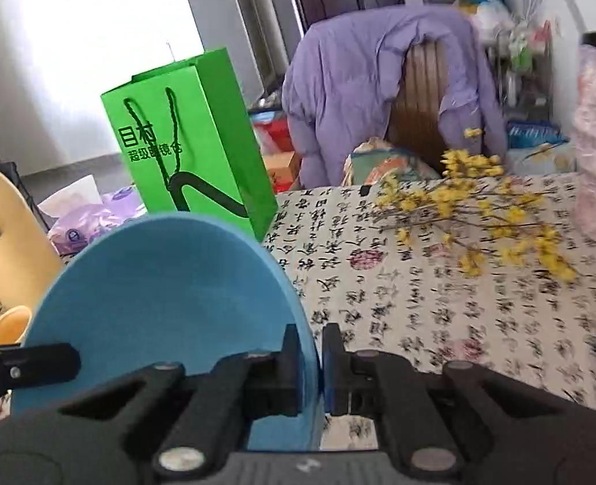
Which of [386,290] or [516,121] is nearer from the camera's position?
[386,290]

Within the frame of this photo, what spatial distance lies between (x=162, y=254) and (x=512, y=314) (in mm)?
365

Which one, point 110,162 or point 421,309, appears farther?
point 110,162

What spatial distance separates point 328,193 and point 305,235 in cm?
10.5

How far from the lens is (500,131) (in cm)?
104.2

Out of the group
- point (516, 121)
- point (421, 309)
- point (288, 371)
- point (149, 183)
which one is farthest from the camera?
point (516, 121)

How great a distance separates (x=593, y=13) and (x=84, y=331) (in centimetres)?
156.0

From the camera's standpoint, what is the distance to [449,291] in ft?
1.479

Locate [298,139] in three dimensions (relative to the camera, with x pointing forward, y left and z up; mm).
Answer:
(1211, -2, 295)

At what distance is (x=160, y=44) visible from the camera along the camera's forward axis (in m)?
2.560

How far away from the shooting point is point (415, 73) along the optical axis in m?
0.999

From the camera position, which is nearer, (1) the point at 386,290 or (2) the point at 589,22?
(1) the point at 386,290

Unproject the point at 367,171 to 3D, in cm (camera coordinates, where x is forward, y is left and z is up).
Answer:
(95.4, -15.7, 16.1)

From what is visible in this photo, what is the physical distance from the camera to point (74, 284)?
0.170m

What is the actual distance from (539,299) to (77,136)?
143.78 inches

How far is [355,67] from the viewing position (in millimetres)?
1047

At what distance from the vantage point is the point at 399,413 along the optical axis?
0.069 meters

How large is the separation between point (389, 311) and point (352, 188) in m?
0.266

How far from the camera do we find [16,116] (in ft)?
10.573

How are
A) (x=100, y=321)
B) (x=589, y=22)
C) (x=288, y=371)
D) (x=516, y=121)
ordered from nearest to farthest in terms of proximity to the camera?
1. (x=288, y=371)
2. (x=100, y=321)
3. (x=589, y=22)
4. (x=516, y=121)

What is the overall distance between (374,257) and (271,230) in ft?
0.575

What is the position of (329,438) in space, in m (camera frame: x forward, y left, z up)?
(0.352, -0.027, -0.174)

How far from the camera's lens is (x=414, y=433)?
0.062m
